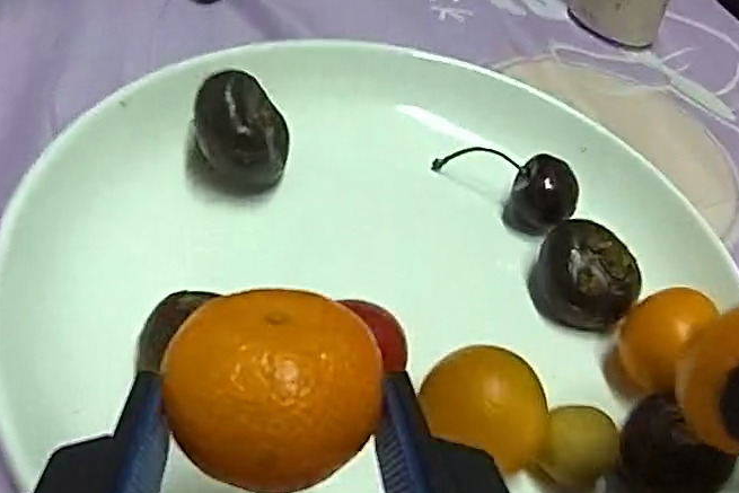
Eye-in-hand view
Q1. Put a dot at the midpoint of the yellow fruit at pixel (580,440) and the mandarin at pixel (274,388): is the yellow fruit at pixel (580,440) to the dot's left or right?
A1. right

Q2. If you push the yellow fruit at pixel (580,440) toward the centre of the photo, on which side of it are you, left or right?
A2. right

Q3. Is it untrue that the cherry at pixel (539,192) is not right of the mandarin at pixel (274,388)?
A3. yes

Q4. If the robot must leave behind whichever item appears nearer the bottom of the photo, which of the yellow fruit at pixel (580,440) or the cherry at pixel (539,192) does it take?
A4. the cherry

